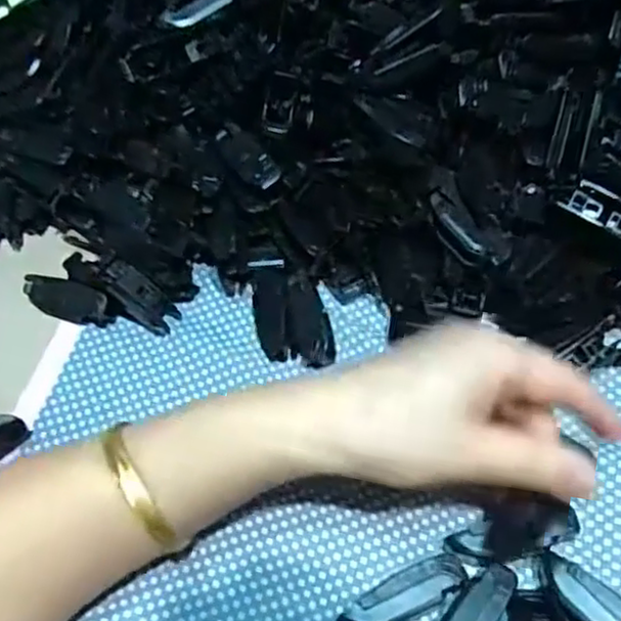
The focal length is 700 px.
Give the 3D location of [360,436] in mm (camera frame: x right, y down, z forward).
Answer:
(17, 44, 239)

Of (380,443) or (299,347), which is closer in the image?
(380,443)

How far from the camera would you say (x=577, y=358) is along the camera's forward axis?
0.332 m

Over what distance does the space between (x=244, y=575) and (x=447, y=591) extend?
0.290 ft

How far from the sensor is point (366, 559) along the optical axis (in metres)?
0.298

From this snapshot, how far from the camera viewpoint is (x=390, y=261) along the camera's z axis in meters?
0.361

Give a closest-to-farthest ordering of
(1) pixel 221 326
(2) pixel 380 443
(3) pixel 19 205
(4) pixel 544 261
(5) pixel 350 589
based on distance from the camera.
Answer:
(2) pixel 380 443 → (5) pixel 350 589 → (4) pixel 544 261 → (1) pixel 221 326 → (3) pixel 19 205

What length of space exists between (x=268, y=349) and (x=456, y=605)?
0.514ft

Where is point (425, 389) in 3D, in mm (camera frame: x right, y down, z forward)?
(40, 28, 244)

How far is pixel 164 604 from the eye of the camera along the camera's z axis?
295mm

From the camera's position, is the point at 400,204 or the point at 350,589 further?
the point at 400,204

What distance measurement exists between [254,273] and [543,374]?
16.3cm

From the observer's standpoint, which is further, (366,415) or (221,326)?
(221,326)

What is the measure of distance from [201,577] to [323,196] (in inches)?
7.64

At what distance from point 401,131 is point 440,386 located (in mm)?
164

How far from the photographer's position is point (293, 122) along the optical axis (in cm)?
36.5

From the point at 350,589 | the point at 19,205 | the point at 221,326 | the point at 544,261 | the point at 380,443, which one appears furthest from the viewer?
the point at 19,205

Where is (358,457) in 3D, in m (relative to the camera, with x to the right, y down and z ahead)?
(0.017, 0.051, 0.238)

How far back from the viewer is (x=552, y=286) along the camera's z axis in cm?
33.6

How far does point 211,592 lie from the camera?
295 millimetres

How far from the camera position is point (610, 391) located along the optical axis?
13.15 inches

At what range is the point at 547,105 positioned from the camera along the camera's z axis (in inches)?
13.53

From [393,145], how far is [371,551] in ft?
0.650
